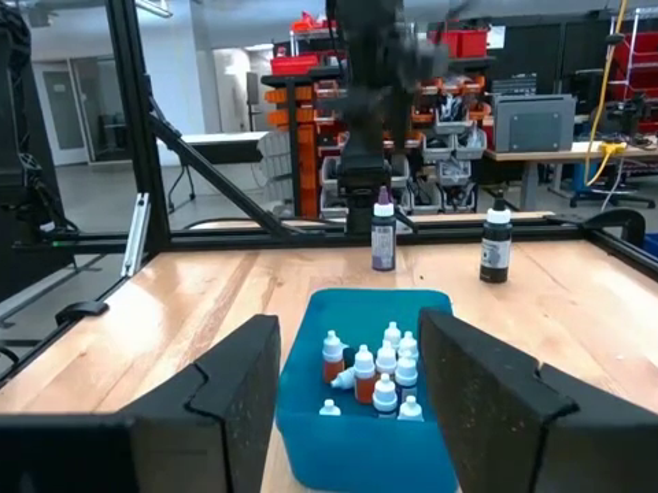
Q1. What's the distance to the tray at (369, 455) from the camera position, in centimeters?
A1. 28.3 centimeters

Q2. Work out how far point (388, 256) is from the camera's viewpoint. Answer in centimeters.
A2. 67.4 centimeters

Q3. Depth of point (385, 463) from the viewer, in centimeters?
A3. 28.4 centimeters

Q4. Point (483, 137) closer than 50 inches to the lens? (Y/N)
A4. N

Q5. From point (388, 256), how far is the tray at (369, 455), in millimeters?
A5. 413 millimeters

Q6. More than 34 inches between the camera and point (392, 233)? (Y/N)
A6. N

